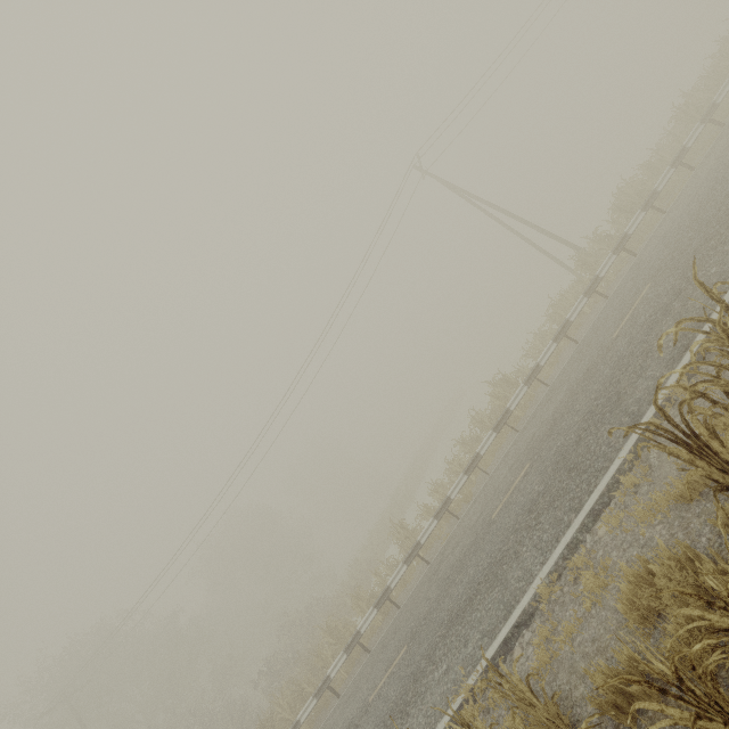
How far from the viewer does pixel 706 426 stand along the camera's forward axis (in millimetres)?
3199

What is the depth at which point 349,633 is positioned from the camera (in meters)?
15.0

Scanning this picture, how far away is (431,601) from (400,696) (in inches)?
93.8

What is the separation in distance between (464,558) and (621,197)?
16611 mm

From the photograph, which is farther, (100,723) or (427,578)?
(100,723)

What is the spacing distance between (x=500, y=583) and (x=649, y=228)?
15047mm

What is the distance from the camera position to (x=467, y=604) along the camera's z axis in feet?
26.0

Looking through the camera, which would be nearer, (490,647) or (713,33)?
(490,647)

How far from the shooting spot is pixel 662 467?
5.36 meters

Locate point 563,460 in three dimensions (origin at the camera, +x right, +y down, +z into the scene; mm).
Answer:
(4356, 2109, 7988)

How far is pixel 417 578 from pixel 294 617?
20750 mm

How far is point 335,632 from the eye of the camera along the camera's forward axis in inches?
632

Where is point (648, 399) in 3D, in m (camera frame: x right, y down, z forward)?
(5.07, 0.62, 6.50)

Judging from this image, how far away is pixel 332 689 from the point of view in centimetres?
1380

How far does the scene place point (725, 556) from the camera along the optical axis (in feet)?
12.1

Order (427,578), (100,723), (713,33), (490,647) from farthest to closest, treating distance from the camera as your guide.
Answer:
1. (713,33)
2. (100,723)
3. (427,578)
4. (490,647)

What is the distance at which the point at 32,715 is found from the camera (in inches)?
1046

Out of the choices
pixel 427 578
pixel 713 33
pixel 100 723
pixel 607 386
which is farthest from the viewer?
pixel 713 33

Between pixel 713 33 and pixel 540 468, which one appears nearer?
pixel 540 468

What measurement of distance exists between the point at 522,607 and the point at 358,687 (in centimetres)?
871
